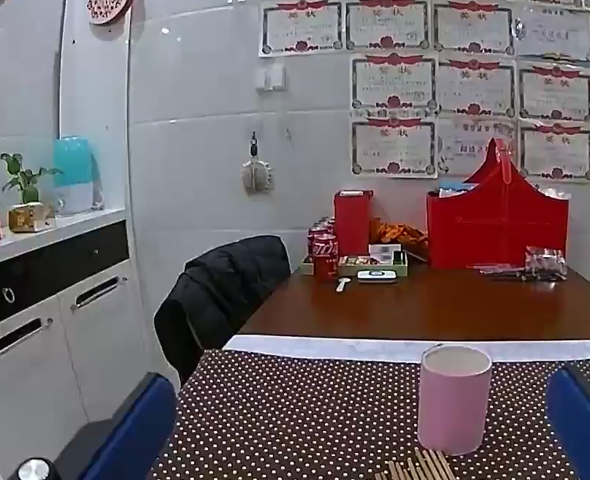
**Is the surface at (45,216) further back in the scene than the surface at (239,224)? Reply YES or NO.**
NO

**Can you tell how far the surface at (345,345) is from the camera?**
Roughly 0.74 m

**nearer the camera? the surface at (321,255) or the surface at (391,172)**
The surface at (321,255)

